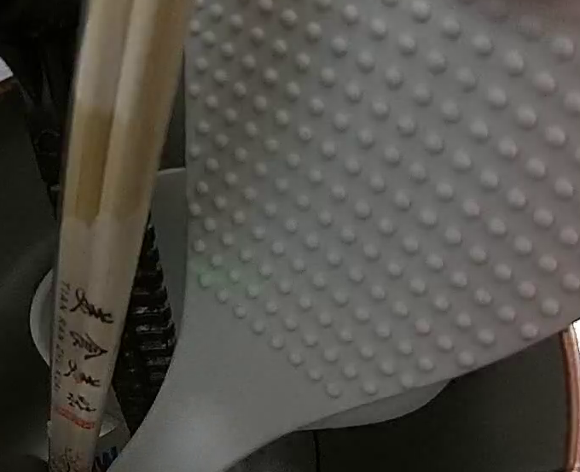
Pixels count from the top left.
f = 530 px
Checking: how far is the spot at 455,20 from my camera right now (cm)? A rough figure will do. 4
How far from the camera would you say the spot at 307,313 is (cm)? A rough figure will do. 7
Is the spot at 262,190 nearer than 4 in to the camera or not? yes
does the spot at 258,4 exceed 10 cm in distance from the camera no
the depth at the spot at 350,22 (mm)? 49
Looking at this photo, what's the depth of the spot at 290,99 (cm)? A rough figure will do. 6
